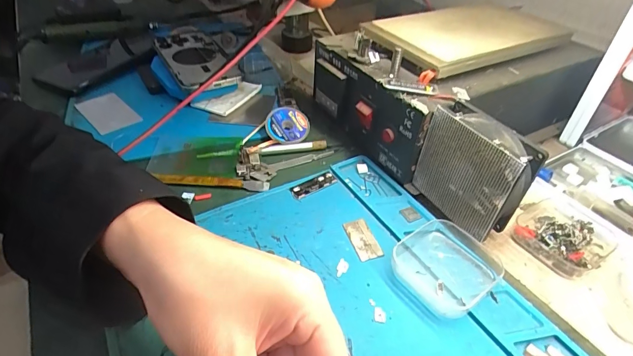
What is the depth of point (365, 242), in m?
0.292
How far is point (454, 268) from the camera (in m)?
0.262
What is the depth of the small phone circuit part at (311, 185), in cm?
33.7
